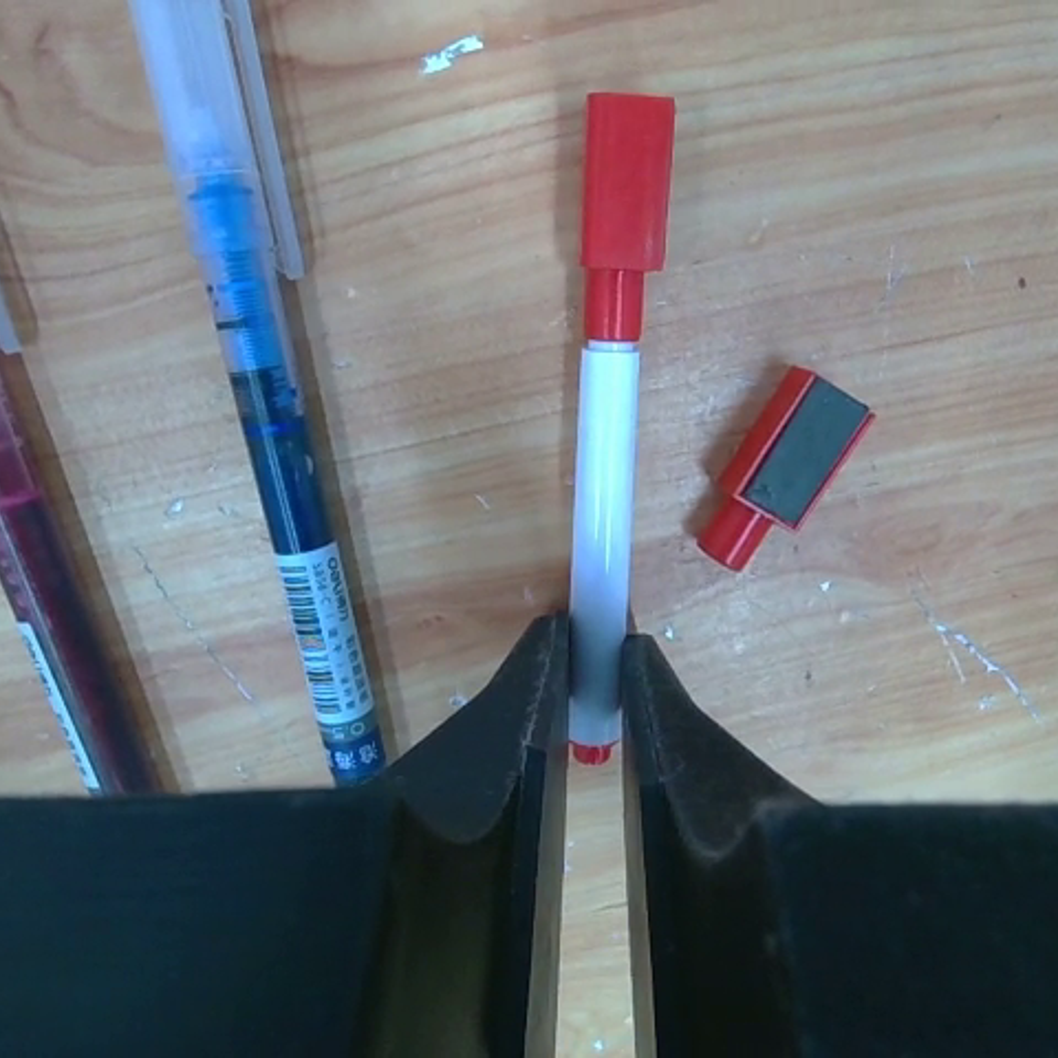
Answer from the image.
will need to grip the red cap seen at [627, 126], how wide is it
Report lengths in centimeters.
1.2 cm.

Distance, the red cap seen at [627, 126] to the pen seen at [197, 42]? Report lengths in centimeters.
5.8 cm.

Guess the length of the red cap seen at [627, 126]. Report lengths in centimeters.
3.3 cm.

